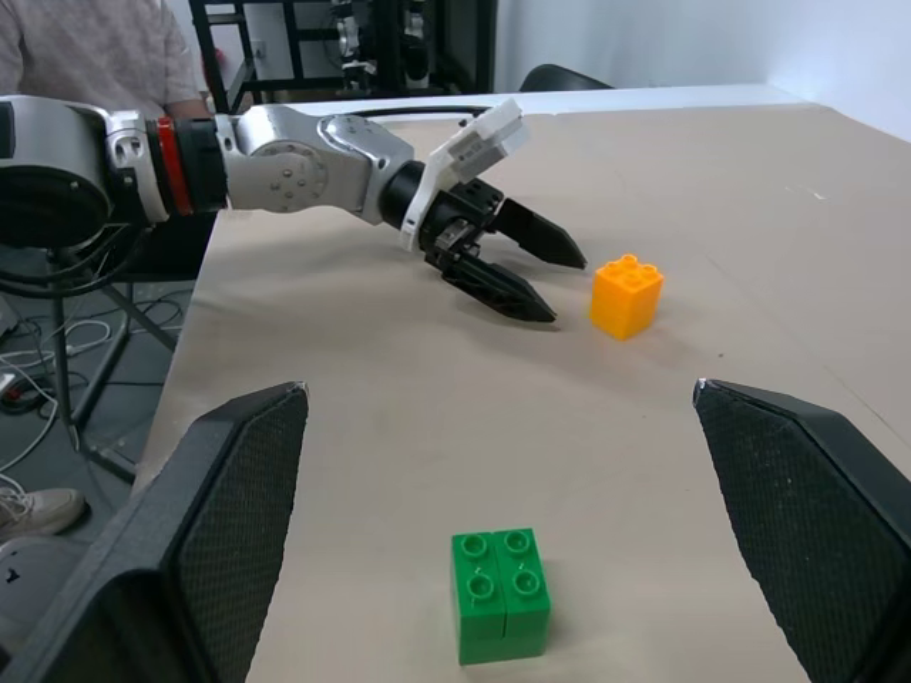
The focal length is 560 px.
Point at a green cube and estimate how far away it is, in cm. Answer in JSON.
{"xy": [500, 592], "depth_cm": 19.3}
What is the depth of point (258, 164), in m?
0.346
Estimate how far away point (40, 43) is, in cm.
89.8
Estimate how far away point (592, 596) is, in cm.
22.7
